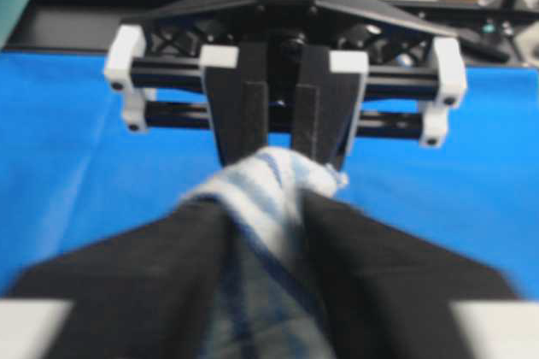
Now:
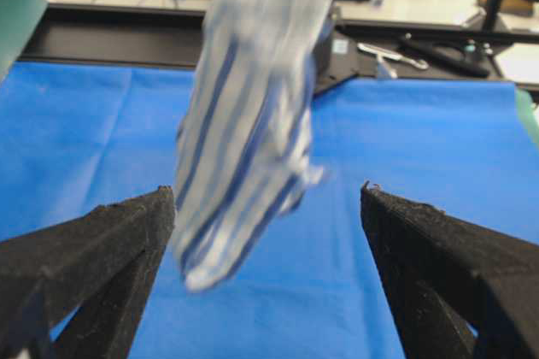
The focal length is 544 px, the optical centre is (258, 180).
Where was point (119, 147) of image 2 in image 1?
[110, 149]
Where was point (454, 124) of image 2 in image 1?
[473, 116]
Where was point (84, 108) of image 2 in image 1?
[73, 104]
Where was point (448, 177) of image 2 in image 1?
[467, 178]
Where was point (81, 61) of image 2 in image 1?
[70, 50]
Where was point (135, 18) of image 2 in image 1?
[128, 1]
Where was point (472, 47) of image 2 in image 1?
[490, 27]
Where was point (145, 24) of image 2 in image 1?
[139, 7]
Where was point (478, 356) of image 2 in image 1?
on the gripper
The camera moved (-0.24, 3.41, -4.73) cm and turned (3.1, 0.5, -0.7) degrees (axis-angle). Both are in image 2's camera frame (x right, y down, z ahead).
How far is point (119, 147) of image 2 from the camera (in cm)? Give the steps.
Match in image 1: (110, 149)
Lens distortion: small
With the camera's turn undone = (110, 149) rotated by (-3.1, -0.5, 0.7) degrees = (105, 177)
Disparity in y = 177 - 147 = 30 px
Pixels from centre = 177 - 180 = -3 px
Depth = (focal length * move down - pixels from centre * move ahead) / disparity = (544 * 3.41 - (-3) * (-4.73)) / 30 = (1855.04 - 14.19) / 30 = 1840.85 / 30 = 61.4 cm
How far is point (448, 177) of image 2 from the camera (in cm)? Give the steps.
Match in image 1: (467, 178)
Lens distortion: small
With the camera's turn undone = (467, 178) rotated by (-3.1, -0.5, 0.7) degrees = (462, 210)
Disparity in y = 210 - 177 = 33 px
Pixels from centre = 210 - 180 = 30 px
Depth = (focal length * move down - pixels from centre * move ahead) / disparity = (544 * 3.41 - 30 * (-4.73)) / 33 = (1855.04 - (-141.9)) / 33 = 1996.94 / 33 = 60.5 cm
